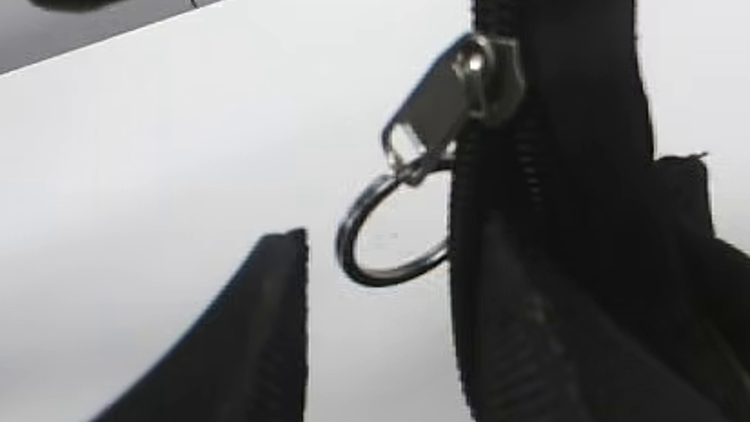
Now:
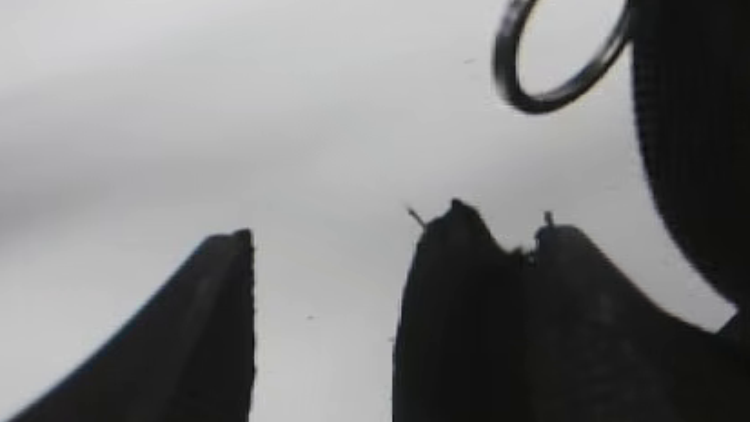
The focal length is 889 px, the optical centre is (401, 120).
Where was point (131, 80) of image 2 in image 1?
[65, 256]
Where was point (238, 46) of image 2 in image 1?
[173, 218]
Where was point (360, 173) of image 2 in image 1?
hidden
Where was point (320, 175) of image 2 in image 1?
hidden
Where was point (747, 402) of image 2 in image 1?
on the gripper
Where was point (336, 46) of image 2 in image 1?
[268, 215]
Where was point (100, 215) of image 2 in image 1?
[27, 397]
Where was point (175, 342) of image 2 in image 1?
on the gripper
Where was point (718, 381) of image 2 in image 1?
on the gripper
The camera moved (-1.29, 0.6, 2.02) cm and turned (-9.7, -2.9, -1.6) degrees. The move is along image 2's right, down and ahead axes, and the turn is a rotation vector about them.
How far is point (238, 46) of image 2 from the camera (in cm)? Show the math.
Match in image 1: (173, 218)
Lens distortion: small
With the camera's turn undone = (173, 218) rotated by (9.7, 2.9, 1.6) degrees = (221, 61)
Parallax in x = 221 - 238 = -17 px
Pixels from centre = 221 - 401 = -180 px
Depth = (focal length · move right - pixels from centre · move ahead) / parallax = (889 · (-1.29) - (-180) · 2.02) / (-17) = (-1146.81 - (-363.6)) / (-17) = -783.21 / (-17) = 46.1 cm
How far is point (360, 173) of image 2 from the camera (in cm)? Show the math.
Match in image 1: hidden, so can't triangulate
Estimated depth ≈ 38.3 cm
